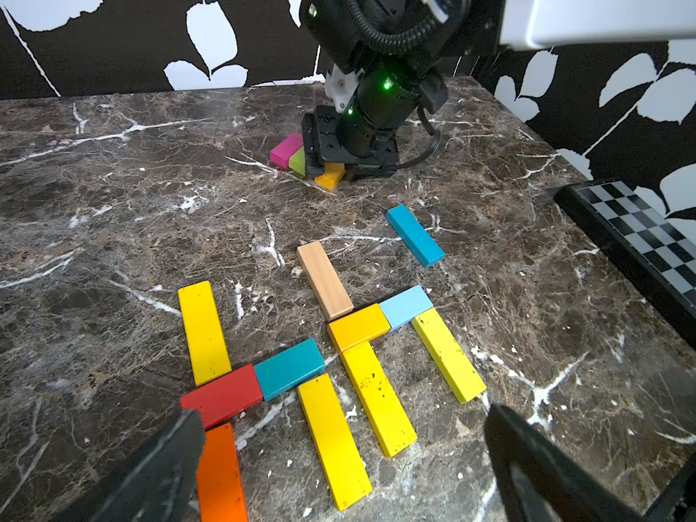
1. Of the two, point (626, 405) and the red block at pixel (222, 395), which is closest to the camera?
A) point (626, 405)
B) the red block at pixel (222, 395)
B
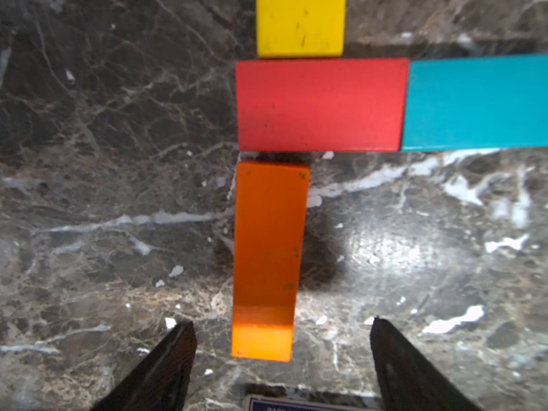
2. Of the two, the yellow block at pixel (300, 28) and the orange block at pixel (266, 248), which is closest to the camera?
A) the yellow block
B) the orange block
A
